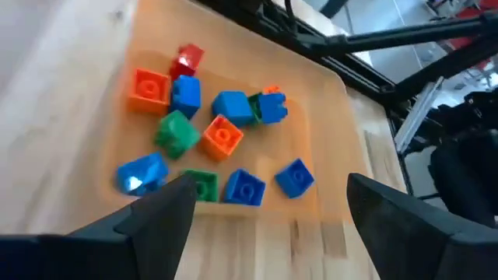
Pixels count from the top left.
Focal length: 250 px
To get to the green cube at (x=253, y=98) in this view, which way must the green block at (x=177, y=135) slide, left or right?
right

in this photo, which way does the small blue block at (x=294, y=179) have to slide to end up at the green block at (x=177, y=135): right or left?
left

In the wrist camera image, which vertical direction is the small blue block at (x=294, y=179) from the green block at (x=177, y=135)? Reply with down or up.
down

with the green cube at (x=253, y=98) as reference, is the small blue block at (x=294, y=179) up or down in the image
down

